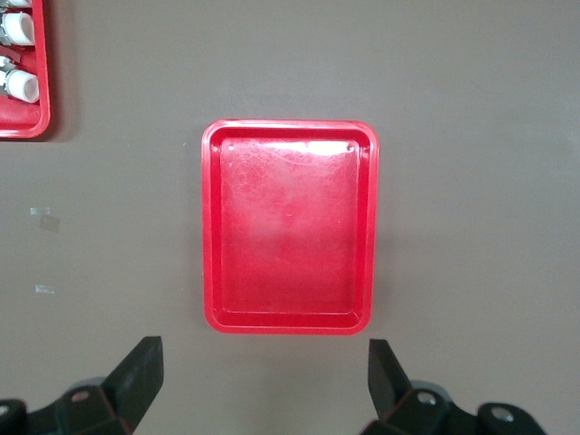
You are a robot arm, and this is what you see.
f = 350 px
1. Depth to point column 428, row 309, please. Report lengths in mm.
583 millimeters
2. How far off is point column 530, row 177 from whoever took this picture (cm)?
55.5 centimeters
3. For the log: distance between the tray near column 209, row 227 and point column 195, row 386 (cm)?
28.8 centimeters
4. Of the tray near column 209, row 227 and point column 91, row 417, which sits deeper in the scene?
The tray near column 209, row 227
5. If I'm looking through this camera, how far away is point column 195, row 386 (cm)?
60.3 centimeters
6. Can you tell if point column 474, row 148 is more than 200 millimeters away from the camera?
Yep
